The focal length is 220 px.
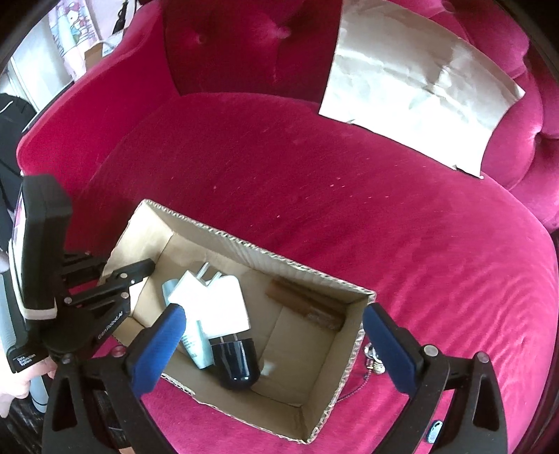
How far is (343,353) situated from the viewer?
0.128 meters

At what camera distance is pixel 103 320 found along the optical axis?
103mm

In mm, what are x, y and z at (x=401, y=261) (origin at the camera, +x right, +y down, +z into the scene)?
(131, 35, 204)

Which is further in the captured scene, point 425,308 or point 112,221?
point 112,221

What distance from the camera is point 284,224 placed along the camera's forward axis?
8.99 inches

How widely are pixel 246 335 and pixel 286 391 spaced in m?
0.065

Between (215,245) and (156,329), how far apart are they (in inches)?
4.55

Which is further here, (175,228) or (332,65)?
(332,65)

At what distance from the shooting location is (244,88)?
0.381 m

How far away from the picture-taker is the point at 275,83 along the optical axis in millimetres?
351

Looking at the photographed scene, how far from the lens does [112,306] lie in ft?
0.394

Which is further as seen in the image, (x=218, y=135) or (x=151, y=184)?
(x=218, y=135)

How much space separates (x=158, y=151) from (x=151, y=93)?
0.749 ft

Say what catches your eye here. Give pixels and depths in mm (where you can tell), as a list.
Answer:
- red velvet armchair (315, 196): 242 mm
- small keyring (373, 355)
- black plug (236, 362): 138 mm
- cardboard box (308, 417): 113 mm

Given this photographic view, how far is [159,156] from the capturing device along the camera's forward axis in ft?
0.964

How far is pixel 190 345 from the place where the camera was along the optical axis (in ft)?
0.505

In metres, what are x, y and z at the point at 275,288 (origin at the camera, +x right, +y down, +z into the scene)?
(-0.003, 0.055, 0.191)

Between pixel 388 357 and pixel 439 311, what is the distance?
0.554 feet
